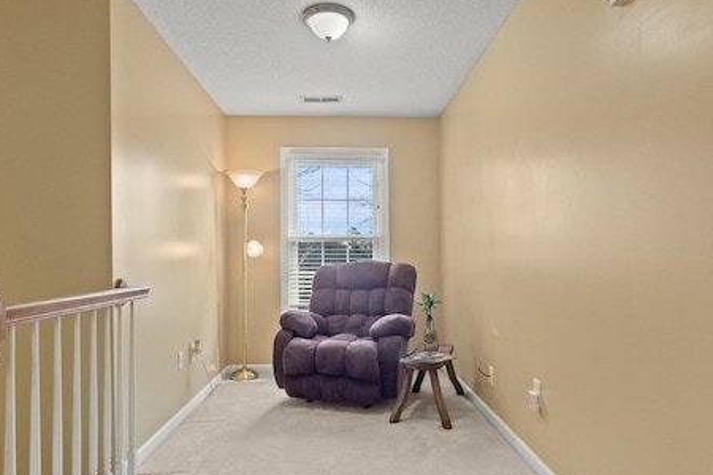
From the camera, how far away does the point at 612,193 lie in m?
1.76

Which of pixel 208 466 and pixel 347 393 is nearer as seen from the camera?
pixel 208 466

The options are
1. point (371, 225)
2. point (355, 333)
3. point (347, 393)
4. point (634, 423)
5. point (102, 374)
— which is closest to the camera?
point (634, 423)

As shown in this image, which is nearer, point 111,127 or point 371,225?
point 111,127

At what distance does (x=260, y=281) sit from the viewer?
4.91 m

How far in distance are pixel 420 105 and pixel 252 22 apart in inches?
79.3

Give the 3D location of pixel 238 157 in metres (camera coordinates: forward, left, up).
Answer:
(4.93, 1.15, 0.78)

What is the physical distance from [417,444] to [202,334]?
1990 millimetres

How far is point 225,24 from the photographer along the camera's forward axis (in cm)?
303

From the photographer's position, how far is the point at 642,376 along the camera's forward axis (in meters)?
1.57

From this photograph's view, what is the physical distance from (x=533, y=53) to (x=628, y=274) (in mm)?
1375

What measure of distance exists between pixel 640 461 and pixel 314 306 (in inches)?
120

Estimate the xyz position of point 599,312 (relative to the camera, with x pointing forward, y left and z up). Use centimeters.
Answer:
(185, -90, -28)

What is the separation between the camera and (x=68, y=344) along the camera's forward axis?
2388 mm

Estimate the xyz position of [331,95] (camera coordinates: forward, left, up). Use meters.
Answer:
(4.35, 0.21, 1.21)

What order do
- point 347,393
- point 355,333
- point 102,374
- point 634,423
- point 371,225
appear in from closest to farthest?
point 634,423 < point 102,374 < point 347,393 < point 355,333 < point 371,225

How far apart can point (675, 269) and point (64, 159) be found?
2.61 meters

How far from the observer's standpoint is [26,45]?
2507mm

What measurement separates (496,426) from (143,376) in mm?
2104

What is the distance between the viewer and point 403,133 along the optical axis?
197 inches

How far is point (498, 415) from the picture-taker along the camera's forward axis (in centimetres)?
306

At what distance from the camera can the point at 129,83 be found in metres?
2.71
